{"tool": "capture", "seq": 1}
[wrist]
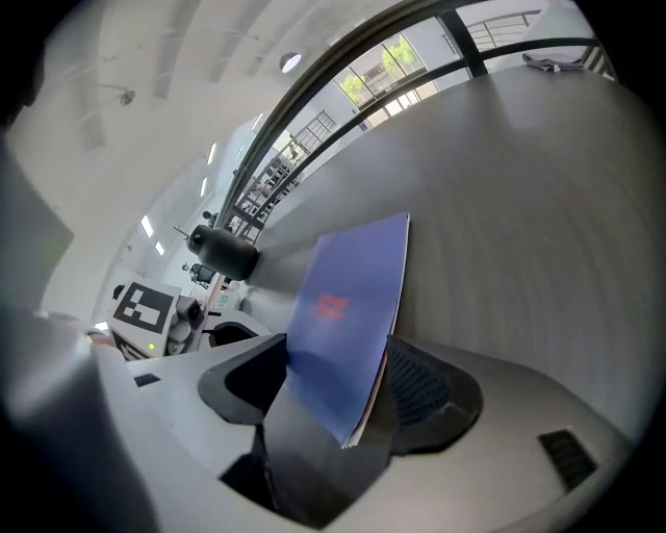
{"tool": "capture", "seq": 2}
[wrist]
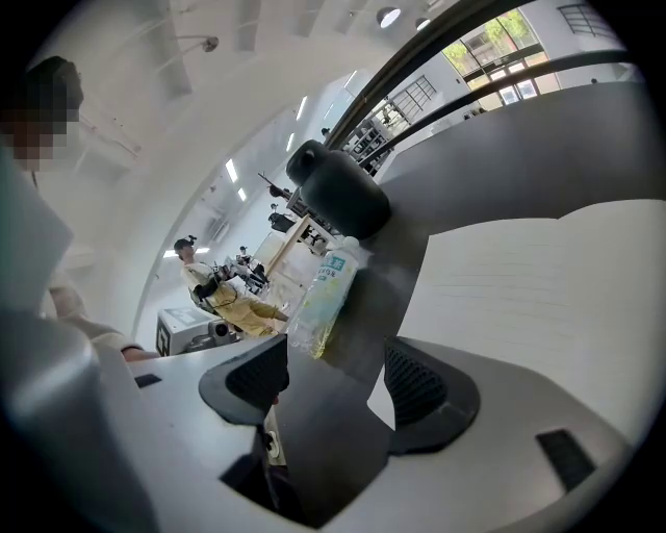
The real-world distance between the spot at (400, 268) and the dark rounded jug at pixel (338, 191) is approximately 0.175 m.
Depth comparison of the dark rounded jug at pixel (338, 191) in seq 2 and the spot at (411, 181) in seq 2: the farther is the spot at (411, 181) in seq 2.
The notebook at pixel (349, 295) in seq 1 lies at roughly 0.166 m from the camera.
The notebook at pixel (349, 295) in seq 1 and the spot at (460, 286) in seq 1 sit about 0.105 m from each other.
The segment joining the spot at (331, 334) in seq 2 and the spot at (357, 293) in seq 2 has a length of 0.083 m.
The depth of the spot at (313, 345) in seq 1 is 0.164 m.
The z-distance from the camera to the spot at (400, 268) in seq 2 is 0.219 m.
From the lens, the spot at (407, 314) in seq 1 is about 0.119 m away.
